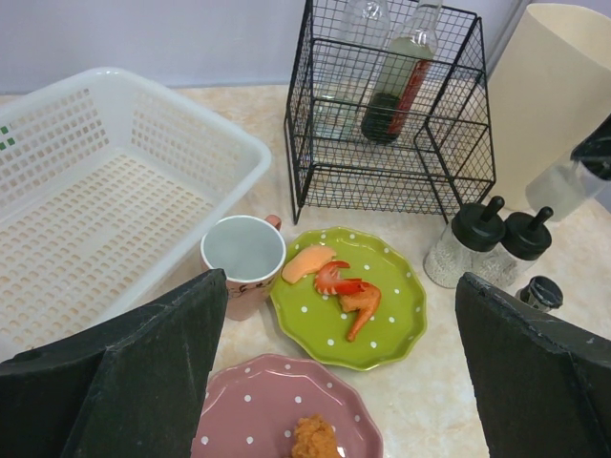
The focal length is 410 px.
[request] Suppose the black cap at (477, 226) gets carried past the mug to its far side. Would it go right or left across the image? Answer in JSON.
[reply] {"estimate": "left"}
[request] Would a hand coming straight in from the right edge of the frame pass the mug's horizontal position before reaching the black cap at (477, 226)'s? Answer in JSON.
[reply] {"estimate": "no"}
